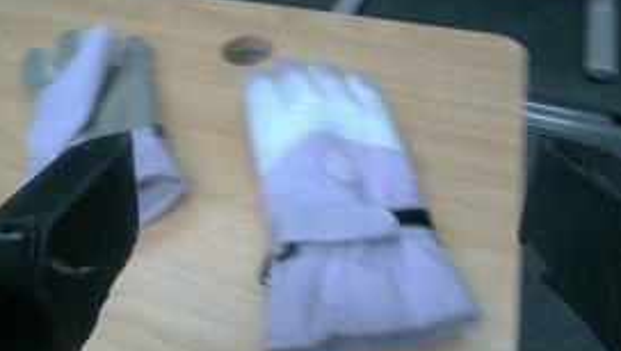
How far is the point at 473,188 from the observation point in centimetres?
36.0

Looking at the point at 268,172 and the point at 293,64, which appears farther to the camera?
the point at 293,64

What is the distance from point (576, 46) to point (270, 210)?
1439mm

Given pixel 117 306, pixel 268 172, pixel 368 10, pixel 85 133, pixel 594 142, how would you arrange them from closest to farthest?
1. pixel 117 306
2. pixel 268 172
3. pixel 85 133
4. pixel 594 142
5. pixel 368 10

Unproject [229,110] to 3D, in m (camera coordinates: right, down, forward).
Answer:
(-0.069, -0.056, 0.417)

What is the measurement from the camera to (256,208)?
350 mm

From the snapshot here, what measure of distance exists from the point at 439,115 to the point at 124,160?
1.168ft

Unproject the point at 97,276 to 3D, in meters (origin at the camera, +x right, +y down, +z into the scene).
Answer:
(-0.033, 0.016, 0.076)

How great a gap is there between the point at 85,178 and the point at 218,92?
372 millimetres

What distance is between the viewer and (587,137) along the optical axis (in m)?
1.198

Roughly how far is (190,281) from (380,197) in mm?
131

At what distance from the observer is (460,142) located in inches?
15.31

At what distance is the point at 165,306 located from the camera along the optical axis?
0.998 ft

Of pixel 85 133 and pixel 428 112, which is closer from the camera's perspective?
pixel 85 133

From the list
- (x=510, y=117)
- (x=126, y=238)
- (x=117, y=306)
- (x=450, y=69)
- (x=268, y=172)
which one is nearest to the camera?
(x=126, y=238)

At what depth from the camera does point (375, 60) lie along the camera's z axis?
1.497 ft

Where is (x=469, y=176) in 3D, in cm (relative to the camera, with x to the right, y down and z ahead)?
(11.4, 0.0, 36.6)

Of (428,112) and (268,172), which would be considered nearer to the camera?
(268,172)

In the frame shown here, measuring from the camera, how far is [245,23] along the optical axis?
50.3cm

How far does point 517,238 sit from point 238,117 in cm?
22.7

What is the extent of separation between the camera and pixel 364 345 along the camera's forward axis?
276 millimetres

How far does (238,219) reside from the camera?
34.5 cm

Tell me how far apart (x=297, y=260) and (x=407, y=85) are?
0.217 meters
